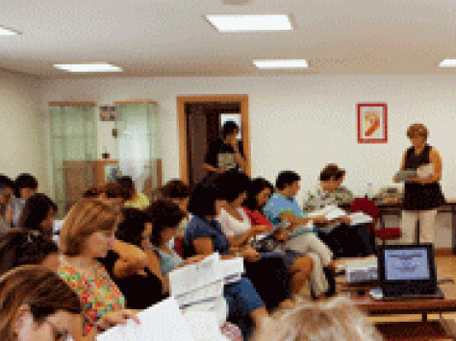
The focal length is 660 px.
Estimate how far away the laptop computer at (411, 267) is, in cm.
311.7
